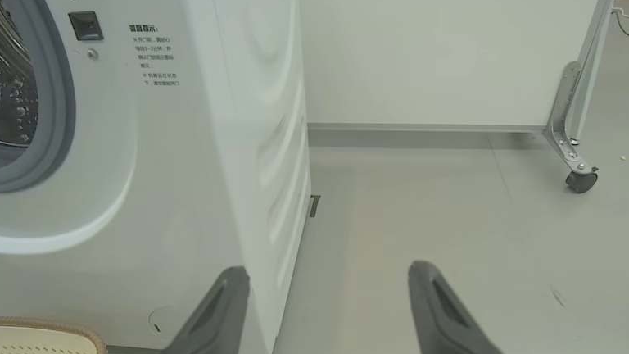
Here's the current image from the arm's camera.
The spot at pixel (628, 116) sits 1109 millimeters from the camera.
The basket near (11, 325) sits 489 millimeters from the camera.
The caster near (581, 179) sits 826 millimeters from the camera.
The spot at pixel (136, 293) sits 487 millimeters from the camera.
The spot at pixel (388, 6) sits 840 millimeters from the camera.
